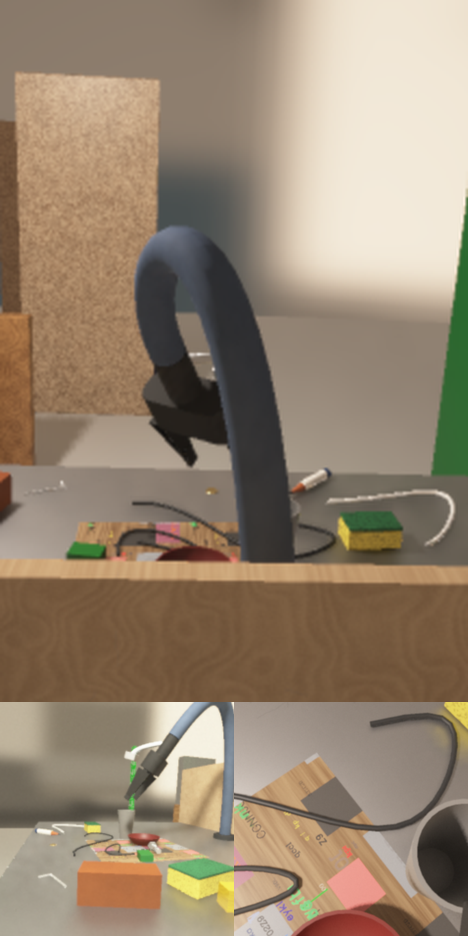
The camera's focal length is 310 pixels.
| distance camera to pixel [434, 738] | 31.7 centimeters |
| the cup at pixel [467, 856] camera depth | 24.6 centimeters |
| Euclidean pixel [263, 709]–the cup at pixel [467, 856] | 25.4 centimeters |
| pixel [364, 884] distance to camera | 28.3 centimeters |
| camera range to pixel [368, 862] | 28.8 centimeters |
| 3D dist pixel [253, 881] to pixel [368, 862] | 10.6 centimeters |
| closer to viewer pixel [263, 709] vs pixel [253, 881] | Pixel [253, 881] |
